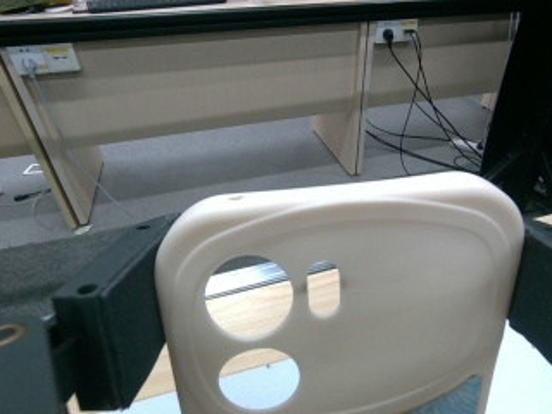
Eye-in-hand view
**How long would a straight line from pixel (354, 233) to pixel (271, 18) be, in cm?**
approximately 102.8cm

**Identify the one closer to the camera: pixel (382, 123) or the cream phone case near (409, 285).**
the cream phone case near (409, 285)

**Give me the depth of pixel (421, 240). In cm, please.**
approximately 8.0cm

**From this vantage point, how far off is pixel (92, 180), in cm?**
approximately 173.2cm

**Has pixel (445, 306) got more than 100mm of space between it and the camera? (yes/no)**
no

